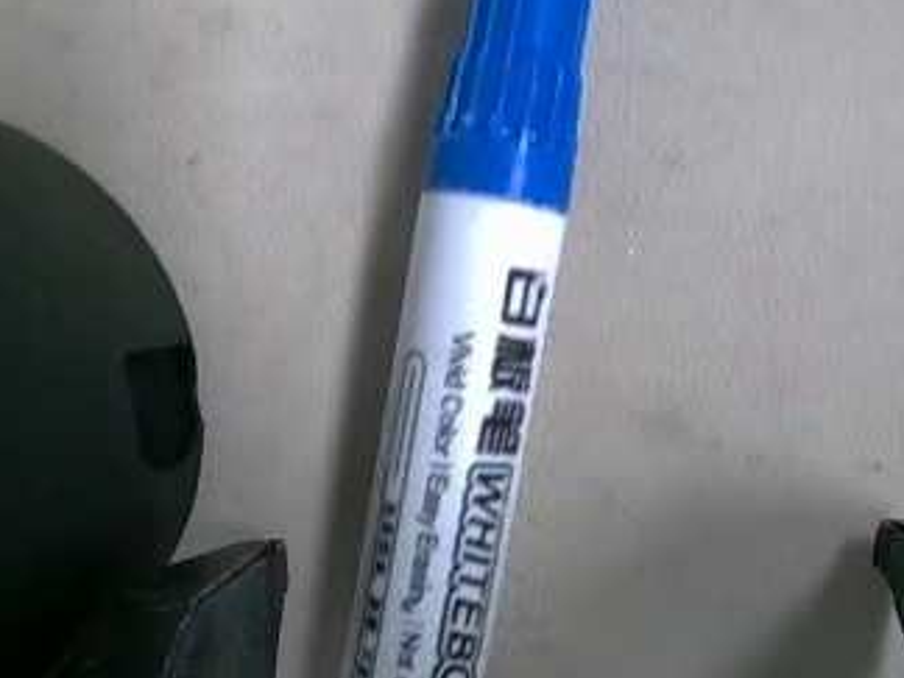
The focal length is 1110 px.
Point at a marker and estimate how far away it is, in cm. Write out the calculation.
Location: (445, 470)
Opposite edges: (386, 411), (526, 436)
Size in the image = √((526 - 386)² + (436 - 411)²) = 142 px
True size ≈ 1.3 cm
Distance = focal length · true size / size in the image = 1110 · 1.3 / 142 = 10.2 cm
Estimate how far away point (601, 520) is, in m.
0.11
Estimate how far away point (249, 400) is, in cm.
11.0
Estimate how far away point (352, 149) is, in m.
0.10
